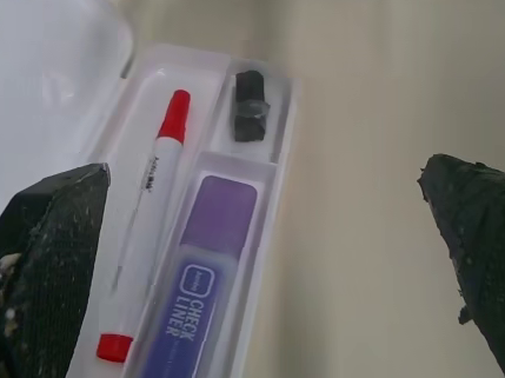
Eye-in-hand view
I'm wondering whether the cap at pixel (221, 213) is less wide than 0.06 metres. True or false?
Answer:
true
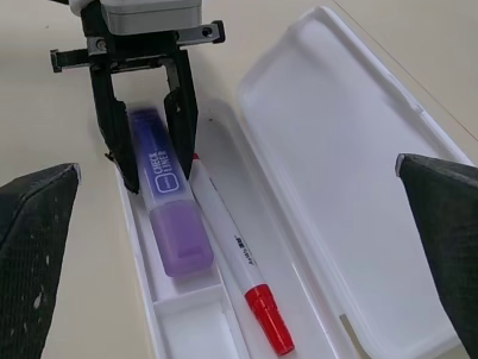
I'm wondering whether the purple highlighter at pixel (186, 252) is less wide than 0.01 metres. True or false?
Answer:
false
